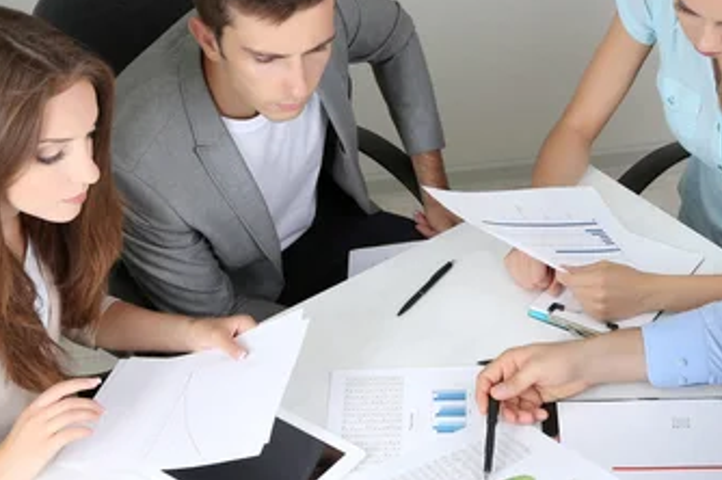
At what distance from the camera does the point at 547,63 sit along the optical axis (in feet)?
9.97

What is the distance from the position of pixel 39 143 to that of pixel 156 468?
0.42 meters

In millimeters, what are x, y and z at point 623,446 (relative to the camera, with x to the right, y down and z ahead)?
(327, 257, 1407)

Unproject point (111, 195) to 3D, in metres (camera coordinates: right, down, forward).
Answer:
(-0.34, -0.06, 1.60)

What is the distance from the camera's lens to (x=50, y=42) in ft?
4.61

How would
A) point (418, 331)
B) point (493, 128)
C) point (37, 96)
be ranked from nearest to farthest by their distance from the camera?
1. point (37, 96)
2. point (418, 331)
3. point (493, 128)

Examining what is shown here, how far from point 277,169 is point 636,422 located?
862 millimetres

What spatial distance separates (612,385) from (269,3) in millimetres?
721

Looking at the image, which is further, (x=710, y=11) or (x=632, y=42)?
(x=632, y=42)

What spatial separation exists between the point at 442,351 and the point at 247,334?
0.89 feet

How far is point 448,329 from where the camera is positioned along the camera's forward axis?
1637 millimetres

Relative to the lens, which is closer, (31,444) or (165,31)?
(31,444)

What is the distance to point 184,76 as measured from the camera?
1.85m

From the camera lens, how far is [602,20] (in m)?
2.98

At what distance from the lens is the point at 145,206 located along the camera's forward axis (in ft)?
6.09

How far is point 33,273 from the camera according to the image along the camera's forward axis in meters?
1.59

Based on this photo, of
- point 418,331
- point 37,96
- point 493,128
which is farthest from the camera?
point 493,128

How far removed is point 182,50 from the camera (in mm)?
1885

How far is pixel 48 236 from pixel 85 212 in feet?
0.24

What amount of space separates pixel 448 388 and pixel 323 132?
72cm

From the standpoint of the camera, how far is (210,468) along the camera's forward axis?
142 cm

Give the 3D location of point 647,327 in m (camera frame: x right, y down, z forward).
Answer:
(0.38, 0.12, 1.52)
